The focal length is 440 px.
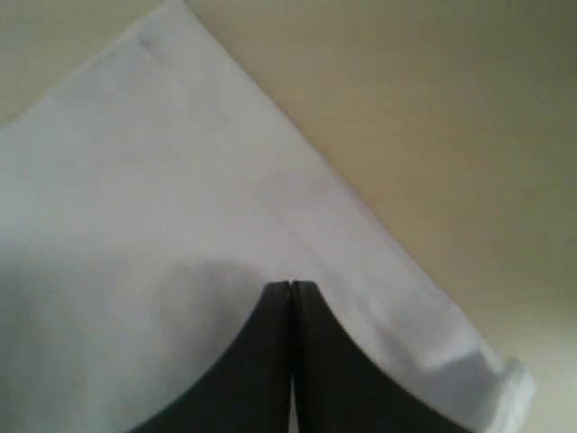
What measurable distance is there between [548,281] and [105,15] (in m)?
0.173

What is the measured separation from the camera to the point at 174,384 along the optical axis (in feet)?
0.432

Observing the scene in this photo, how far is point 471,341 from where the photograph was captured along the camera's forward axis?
5.87 inches

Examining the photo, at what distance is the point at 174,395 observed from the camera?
13.1 cm

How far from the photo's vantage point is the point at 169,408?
0.065m

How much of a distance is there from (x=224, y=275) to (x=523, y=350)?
0.104 meters

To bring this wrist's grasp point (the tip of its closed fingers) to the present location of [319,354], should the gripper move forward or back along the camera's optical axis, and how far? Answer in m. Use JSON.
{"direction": "back", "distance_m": 0.039}

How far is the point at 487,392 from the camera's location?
0.484 feet

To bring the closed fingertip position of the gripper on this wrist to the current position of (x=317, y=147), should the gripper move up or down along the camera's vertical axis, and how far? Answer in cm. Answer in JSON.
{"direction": "up", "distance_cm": 4.8}

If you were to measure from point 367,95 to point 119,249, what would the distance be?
0.096m

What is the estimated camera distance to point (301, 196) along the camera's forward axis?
145 mm

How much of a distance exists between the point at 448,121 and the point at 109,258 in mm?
122

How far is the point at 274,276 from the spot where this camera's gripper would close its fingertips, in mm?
23

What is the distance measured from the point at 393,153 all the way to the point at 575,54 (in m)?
0.089

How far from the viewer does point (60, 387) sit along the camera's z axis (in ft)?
0.414

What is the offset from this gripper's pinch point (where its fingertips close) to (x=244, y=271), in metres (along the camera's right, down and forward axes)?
(-0.015, -0.009, 0.019)

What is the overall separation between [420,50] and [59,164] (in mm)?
127

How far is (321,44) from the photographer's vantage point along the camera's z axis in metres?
0.155

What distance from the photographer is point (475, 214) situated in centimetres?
15.6

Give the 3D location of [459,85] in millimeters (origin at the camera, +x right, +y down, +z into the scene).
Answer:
(63, -41, 163)

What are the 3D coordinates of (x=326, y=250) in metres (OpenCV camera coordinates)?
(0.013, 0.018, 0.144)

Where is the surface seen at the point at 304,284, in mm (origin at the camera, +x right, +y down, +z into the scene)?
(4, 22, 113)
